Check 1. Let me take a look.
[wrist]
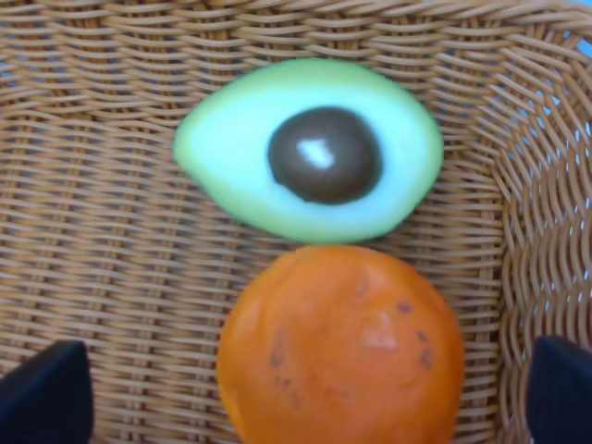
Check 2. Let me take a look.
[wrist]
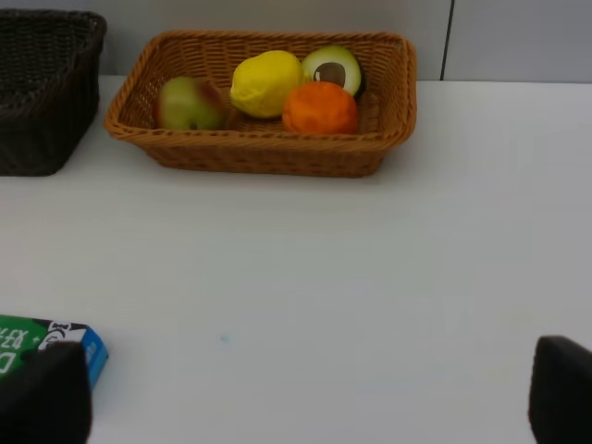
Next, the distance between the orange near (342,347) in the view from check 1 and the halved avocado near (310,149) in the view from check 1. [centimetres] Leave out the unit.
6.3
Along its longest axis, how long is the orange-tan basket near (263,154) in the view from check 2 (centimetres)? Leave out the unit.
29.4
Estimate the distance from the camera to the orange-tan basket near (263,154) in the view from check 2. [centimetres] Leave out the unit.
52.6
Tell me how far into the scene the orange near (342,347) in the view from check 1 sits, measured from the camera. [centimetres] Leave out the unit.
15.2
